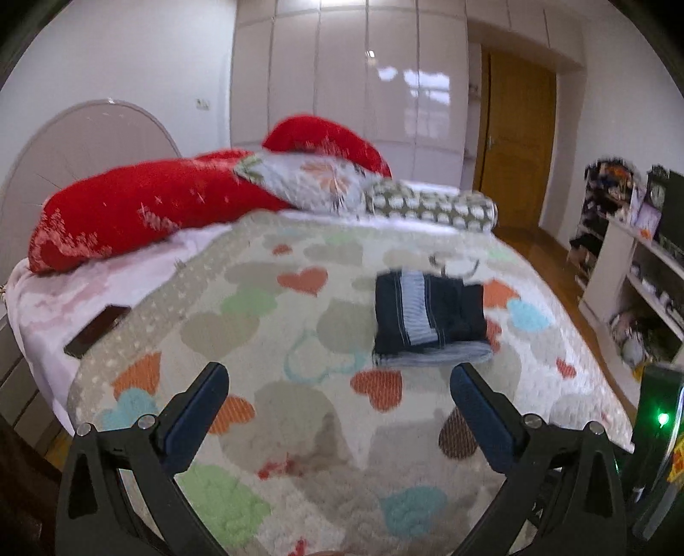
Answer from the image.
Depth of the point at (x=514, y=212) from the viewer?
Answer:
Around 2.49 metres.
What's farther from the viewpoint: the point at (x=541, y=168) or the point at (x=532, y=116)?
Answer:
The farther one is the point at (x=541, y=168).
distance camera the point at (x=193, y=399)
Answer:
0.08 metres or so.
